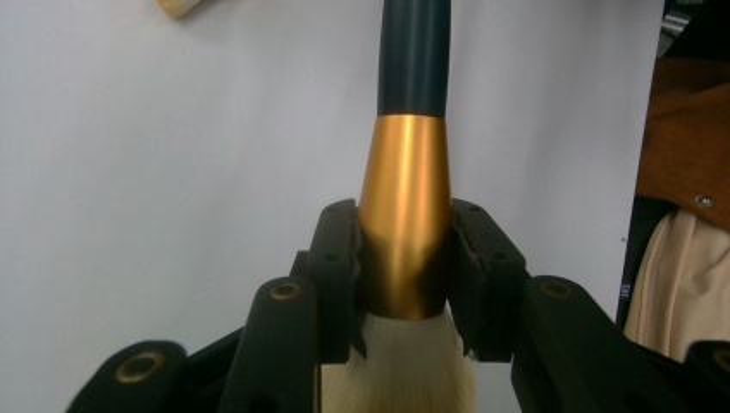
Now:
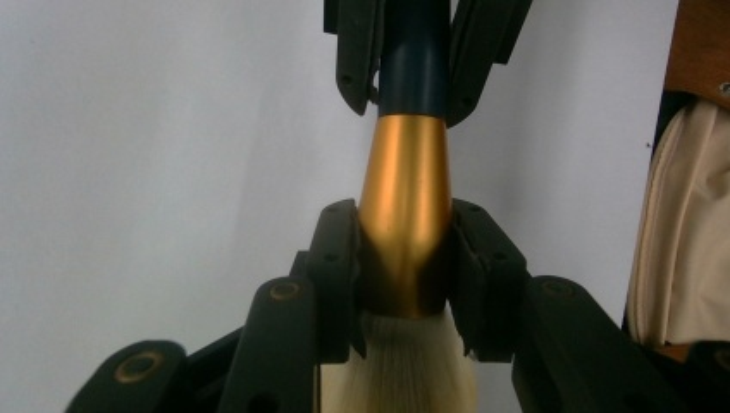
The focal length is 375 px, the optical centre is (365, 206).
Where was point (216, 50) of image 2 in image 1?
[291, 141]
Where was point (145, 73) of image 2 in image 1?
[240, 153]
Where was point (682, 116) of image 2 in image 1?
[667, 220]
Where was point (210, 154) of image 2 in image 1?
[277, 214]
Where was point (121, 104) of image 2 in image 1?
[220, 172]
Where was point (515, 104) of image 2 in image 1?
[513, 197]
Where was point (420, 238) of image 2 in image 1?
moved
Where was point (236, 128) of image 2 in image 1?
[298, 197]
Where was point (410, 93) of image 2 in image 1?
moved
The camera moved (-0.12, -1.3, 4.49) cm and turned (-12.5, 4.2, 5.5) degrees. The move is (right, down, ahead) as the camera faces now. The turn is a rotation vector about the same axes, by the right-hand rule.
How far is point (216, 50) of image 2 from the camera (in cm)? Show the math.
In image 1: (291, 141)
Lens distortion: small
Corrected for the turn = (291, 141) rotated by (12.5, -4.2, -5.5) degrees = (246, 60)
Shift in x = 246 - 216 = 30 px
Pixels from centre = 246 - 365 = -119 px
Depth = (focal length × move right - pixels from centre × move ahead) / shift = (375 × (-0.12) - (-119) × 4.49) / 30 = (-45 - (-534.31)) / 30 = 489.31 / 30 = 16.3 cm
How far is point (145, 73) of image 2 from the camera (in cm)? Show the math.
In image 1: (240, 153)
Lens distortion: small
Corrected for the turn = (240, 153) rotated by (12.5, -4.2, -5.5) degrees = (192, 78)
Shift in x = 192 - 145 = 47 px
Pixels from centre = 192 - 365 = -173 px
Depth = (focal length × move right - pixels from centre × move ahead) / shift = (375 × (-0.12) - (-173) × 4.49) / 47 = (-45 - (-776.77)) / 47 = 731.77 / 47 = 15.6 cm
